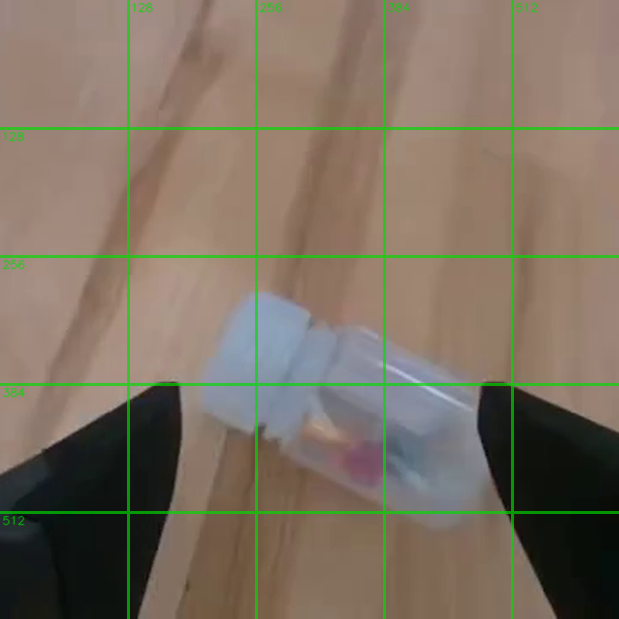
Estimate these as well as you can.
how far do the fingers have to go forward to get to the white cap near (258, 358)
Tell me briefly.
Looks like 1.1 in.
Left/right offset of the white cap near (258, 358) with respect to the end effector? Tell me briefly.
0.5 in left to line up with the white cap near (258, 358).
